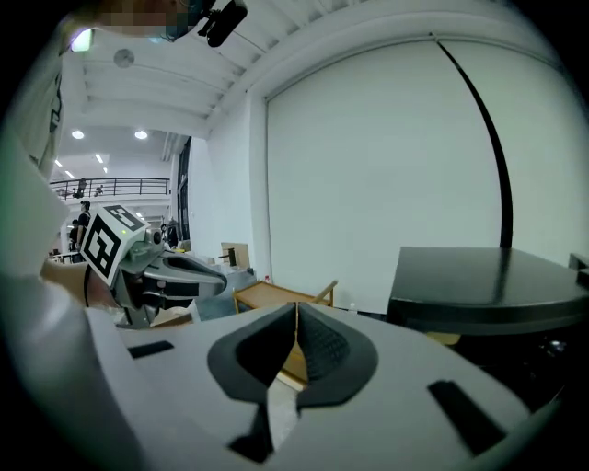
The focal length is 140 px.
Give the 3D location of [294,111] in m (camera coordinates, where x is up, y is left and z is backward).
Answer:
(1.200, 0.028, -1.046)

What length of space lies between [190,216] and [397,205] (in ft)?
11.500

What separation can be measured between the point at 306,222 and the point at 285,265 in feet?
1.501

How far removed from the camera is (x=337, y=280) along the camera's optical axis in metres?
1.001

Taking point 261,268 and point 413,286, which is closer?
point 413,286

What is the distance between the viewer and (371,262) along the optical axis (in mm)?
850

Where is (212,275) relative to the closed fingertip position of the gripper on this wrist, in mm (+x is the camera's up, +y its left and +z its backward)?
(1, 112, -68)

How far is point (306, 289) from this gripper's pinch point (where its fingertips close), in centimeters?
113.8

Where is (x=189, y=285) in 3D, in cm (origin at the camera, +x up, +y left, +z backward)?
(-5.8, 13.2, -14.0)

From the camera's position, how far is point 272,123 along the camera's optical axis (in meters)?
1.205

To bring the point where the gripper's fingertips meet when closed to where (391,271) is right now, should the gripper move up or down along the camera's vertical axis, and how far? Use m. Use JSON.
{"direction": "down", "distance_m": 0.162}

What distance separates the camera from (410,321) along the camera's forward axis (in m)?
0.110

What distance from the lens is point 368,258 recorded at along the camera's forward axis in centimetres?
85.8

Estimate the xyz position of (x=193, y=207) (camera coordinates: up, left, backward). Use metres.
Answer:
(0.617, 2.057, -2.362)

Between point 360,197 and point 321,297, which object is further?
point 360,197

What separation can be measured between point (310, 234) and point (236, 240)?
80.5 cm

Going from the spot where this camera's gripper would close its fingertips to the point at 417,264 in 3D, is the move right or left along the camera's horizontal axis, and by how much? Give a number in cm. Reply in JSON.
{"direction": "right", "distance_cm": 24.3}

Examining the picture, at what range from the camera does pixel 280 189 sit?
1227mm

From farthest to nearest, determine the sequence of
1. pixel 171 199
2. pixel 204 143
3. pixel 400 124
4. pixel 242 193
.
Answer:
pixel 171 199
pixel 204 143
pixel 242 193
pixel 400 124

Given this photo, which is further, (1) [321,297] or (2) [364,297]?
(2) [364,297]

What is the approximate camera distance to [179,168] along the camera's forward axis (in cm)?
476.8

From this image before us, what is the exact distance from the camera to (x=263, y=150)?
127.5 centimetres

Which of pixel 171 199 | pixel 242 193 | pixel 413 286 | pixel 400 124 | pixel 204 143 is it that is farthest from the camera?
pixel 171 199

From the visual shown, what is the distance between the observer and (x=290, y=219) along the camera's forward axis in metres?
1.196

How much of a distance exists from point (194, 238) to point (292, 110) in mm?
2759

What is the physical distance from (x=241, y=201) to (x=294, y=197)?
0.528 m

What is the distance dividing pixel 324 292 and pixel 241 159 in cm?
140.3
